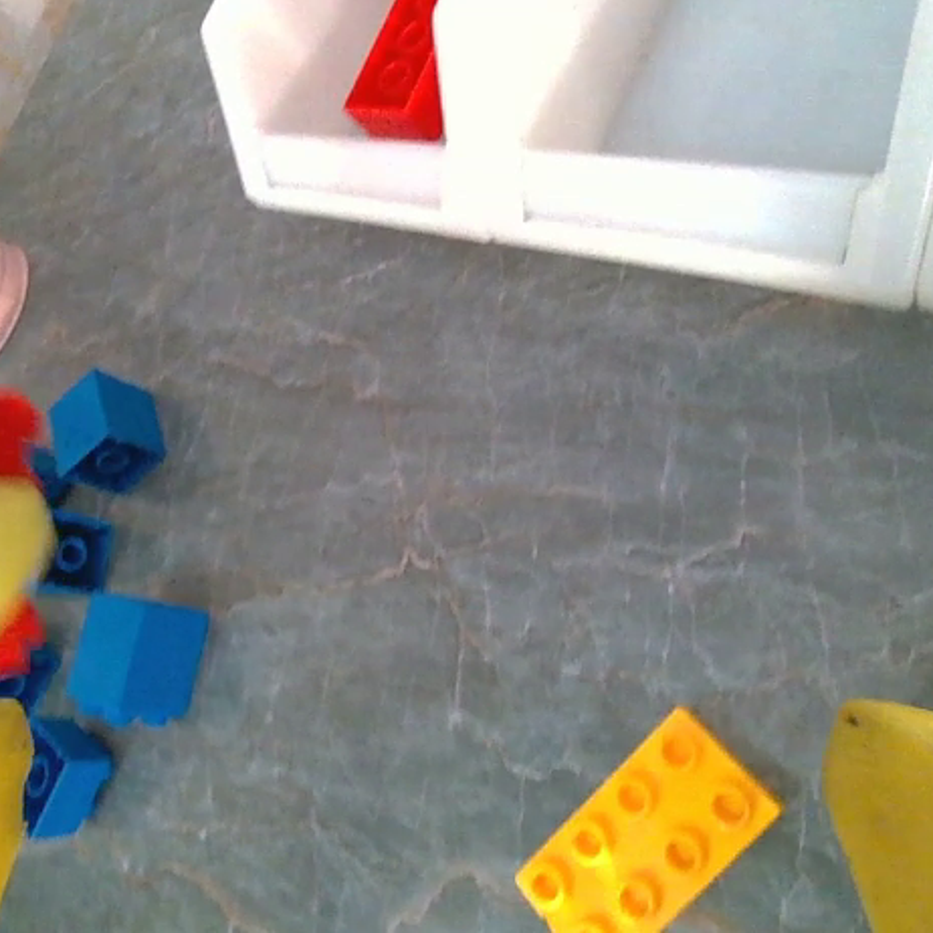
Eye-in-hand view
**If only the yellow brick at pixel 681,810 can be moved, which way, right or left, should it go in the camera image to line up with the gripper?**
Left

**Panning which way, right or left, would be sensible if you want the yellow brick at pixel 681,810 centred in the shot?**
Right

